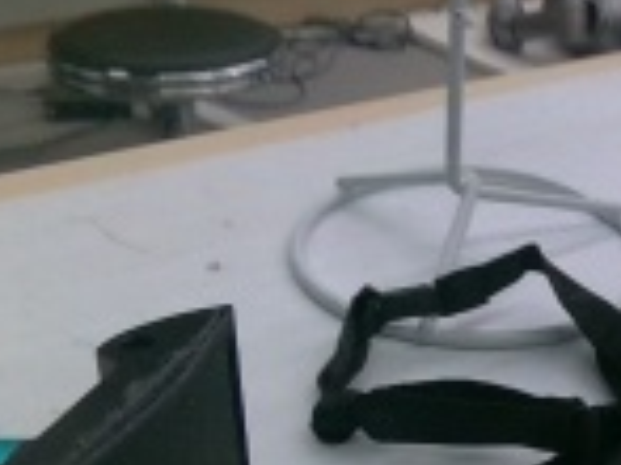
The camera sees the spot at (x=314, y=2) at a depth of 292.2 centimeters.
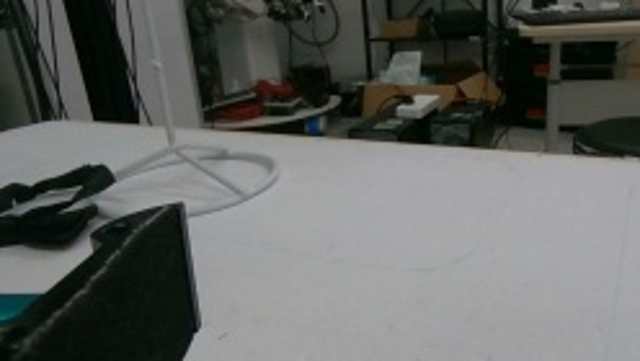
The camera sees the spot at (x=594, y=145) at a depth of 113.7 centimeters.
